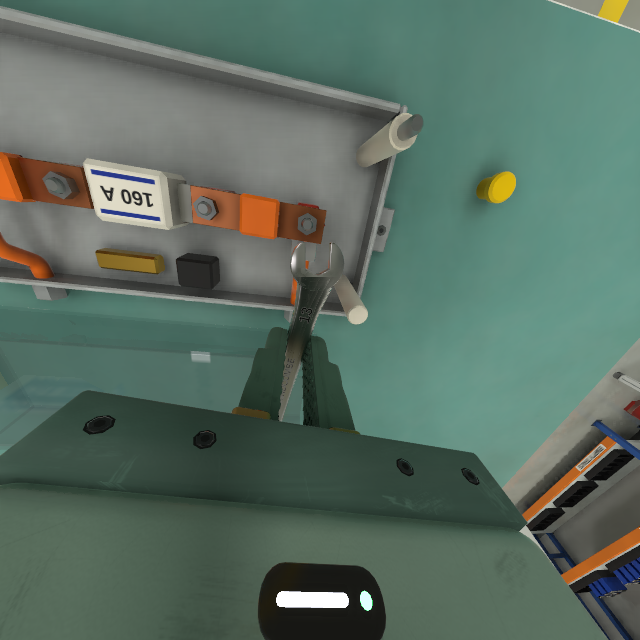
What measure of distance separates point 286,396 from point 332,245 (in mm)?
104

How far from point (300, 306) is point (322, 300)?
0.044 ft

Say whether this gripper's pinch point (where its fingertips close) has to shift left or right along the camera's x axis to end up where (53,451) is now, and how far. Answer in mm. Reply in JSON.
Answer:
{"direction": "left", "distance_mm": 31}

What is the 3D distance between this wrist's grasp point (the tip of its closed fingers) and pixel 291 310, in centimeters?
8.4

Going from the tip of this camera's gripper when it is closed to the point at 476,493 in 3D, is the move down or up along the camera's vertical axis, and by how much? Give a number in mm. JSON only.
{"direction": "down", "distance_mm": 29}

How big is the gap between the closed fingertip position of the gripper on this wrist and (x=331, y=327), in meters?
0.128

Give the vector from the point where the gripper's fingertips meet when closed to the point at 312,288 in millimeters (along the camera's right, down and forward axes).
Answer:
(12, -34, -20)

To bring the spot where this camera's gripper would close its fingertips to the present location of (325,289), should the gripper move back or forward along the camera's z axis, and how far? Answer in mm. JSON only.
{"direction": "back", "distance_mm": 19}

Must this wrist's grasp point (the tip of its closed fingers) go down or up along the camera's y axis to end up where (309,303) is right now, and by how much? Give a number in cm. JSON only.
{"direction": "up", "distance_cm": 2.6}

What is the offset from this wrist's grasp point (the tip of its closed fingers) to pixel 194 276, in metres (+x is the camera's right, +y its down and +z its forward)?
(-0.095, -0.055, 0.054)

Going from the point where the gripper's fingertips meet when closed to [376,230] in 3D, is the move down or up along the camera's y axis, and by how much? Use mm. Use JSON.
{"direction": "up", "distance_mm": 94}

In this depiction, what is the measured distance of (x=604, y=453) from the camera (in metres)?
1.744

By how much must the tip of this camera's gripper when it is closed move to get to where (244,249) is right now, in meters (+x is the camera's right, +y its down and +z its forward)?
(-0.056, -0.084, 0.070)

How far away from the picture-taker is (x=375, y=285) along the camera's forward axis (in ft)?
0.835

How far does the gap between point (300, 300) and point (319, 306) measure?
0.012m

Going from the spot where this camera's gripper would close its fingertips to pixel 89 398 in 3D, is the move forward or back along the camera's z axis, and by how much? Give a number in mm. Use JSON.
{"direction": "back", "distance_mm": 99}

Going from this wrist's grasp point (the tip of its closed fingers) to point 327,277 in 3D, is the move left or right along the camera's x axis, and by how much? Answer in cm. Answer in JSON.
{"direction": "right", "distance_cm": 2.0}

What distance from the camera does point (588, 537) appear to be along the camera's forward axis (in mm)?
2159

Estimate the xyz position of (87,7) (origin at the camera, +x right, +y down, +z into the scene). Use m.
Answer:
(-0.149, -0.201, 0.148)

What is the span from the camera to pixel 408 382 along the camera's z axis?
0.328m
